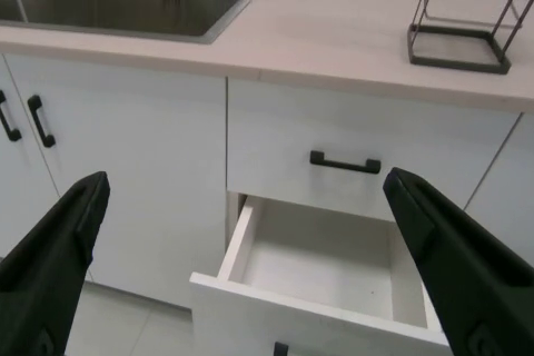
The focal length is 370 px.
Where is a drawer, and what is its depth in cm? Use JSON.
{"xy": [433, 139], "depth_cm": 49.3}
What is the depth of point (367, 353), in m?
0.503
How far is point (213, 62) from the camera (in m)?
0.492
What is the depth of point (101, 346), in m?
0.966
